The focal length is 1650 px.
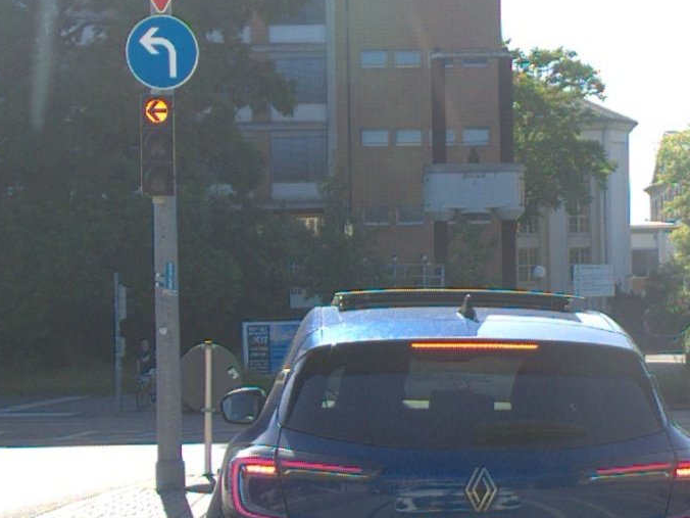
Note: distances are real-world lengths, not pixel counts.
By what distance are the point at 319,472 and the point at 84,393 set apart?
46.5 metres

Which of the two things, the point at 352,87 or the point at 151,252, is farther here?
the point at 352,87

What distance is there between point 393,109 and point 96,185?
28.7 m

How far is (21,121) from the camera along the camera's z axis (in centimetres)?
5117

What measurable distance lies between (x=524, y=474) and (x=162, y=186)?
51.7 meters

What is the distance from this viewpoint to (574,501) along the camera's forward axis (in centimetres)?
483

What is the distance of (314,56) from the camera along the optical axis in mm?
80184

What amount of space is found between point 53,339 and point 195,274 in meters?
12.1

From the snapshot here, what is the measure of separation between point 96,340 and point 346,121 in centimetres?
2153

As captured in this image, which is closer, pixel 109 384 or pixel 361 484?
pixel 361 484

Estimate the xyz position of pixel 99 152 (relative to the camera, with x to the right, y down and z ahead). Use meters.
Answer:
(-7.88, -3.26, 53.87)

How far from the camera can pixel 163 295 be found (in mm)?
53234

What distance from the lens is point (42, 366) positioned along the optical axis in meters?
57.1

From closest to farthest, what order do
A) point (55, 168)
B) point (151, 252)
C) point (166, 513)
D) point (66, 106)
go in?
point (166, 513) < point (66, 106) < point (55, 168) < point (151, 252)

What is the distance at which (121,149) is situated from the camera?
6522 centimetres

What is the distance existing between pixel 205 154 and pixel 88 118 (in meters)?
4.55

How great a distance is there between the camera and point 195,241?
54.8m

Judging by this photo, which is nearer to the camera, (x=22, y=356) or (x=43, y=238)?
(x=43, y=238)

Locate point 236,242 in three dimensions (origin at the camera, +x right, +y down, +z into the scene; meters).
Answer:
(-4.01, -0.56, 61.57)

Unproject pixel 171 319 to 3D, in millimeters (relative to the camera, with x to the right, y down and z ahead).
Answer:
(-6561, 2180, 63228)

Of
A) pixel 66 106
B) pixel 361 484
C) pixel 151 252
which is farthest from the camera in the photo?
pixel 151 252

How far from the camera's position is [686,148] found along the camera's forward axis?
3109 inches

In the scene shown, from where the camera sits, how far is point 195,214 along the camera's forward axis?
53.2 m
